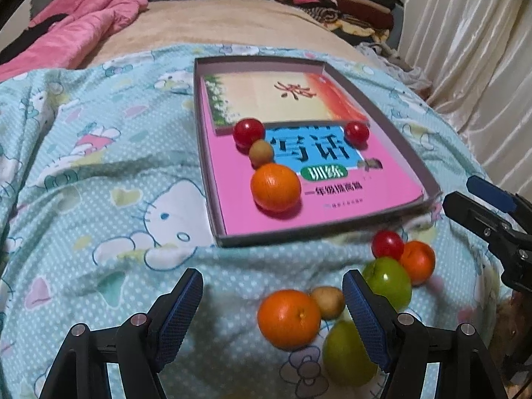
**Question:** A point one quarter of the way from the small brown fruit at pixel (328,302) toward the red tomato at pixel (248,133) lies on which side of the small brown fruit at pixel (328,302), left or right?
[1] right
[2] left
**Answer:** [2]

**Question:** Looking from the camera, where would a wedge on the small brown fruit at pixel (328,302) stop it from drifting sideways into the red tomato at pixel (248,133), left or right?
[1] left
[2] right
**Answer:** [1]

